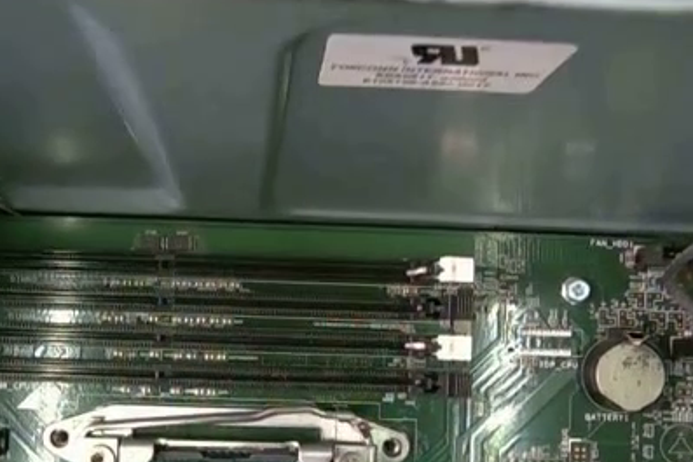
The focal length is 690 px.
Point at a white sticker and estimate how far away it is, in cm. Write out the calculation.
Location: (381, 61)
Opposite edges: (324, 58), (556, 68)
Span in pixels = sqrt((556 - 324)^2 + (68 - 58)^2) = 232 px
Real span: about 3.0 cm
Depth = focal length * real span / span in pixels = 690 * 3.0 / 232 = 8.9 cm
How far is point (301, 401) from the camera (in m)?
0.195
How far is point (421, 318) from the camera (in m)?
0.193
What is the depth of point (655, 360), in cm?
19.4
